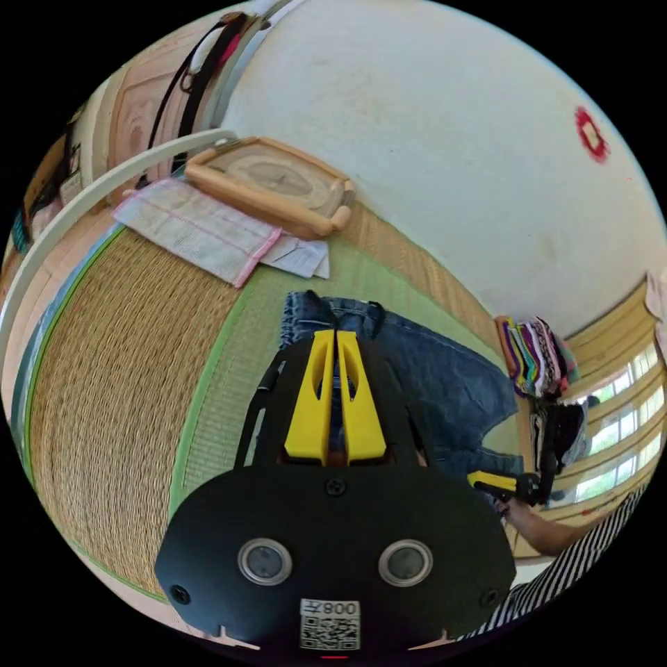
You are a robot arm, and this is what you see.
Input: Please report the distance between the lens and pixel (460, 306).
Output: 83.5 cm
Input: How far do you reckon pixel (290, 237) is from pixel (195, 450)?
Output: 46.2 cm
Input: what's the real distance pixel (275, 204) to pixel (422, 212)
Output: 65.8 cm
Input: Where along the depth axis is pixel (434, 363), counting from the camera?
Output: 48.9 cm
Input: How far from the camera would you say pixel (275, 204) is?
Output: 35.0 cm
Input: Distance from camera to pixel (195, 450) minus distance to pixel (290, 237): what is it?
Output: -23.2 cm
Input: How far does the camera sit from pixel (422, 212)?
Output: 69.3 cm
